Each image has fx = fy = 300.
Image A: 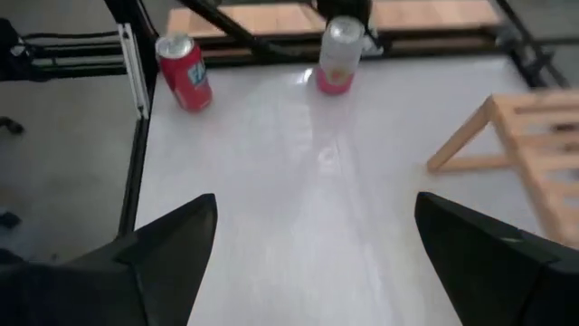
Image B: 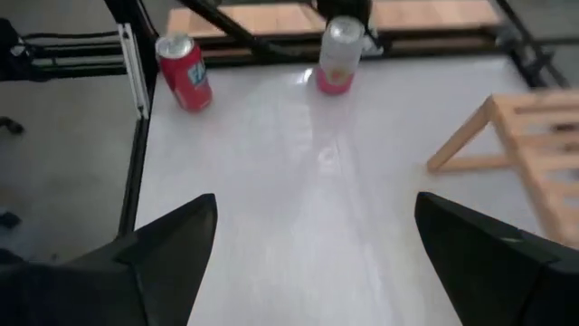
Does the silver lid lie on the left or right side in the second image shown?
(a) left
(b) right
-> a
